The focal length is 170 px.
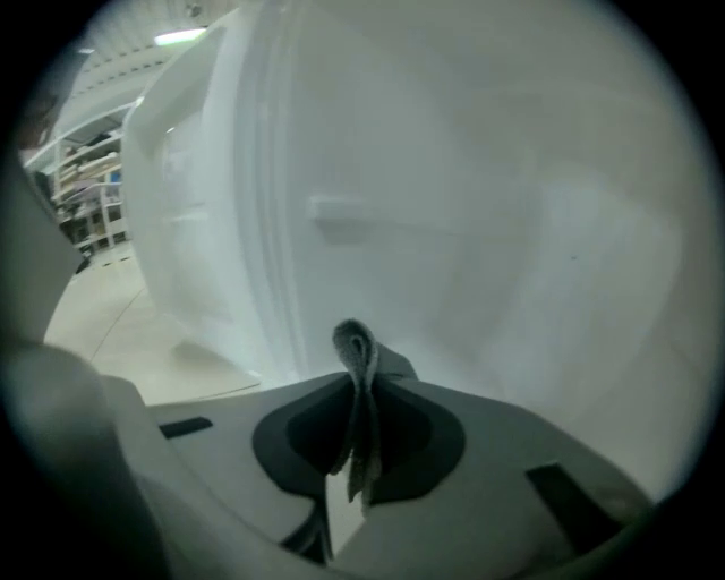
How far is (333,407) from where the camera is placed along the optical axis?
76mm

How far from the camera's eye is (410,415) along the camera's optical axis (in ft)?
0.218

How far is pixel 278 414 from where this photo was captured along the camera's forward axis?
0.173ft

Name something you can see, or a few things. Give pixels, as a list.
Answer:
- folded grey cloth (359, 352)

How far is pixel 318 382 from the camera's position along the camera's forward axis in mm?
82

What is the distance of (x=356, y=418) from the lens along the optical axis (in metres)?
0.089

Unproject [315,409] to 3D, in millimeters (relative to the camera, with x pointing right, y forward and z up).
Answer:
(-21, 64, -53)

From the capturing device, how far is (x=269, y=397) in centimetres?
6.1

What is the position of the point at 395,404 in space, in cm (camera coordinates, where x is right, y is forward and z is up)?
(1.6, 7.5, -5.8)

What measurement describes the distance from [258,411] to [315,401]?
0.079 ft

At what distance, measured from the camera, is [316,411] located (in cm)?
6.5

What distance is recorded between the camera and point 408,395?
71 millimetres
